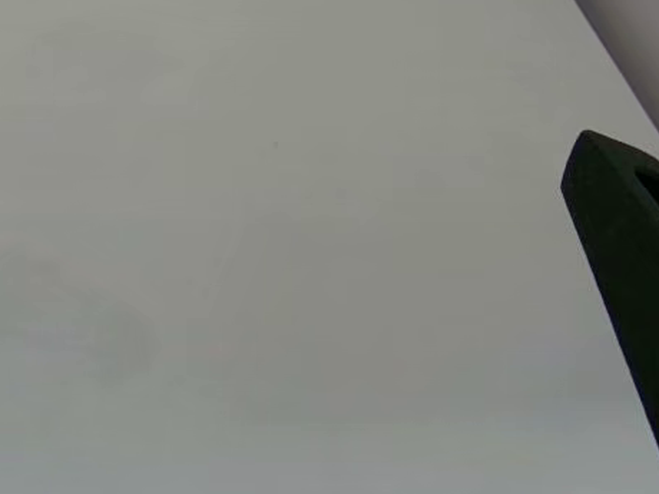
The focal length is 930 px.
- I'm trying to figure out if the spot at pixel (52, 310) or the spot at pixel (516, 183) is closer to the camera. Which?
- The spot at pixel (52, 310)
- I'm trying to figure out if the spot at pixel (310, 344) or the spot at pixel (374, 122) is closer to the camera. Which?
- The spot at pixel (310, 344)
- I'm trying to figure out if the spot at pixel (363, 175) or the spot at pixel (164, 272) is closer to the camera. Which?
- The spot at pixel (164, 272)
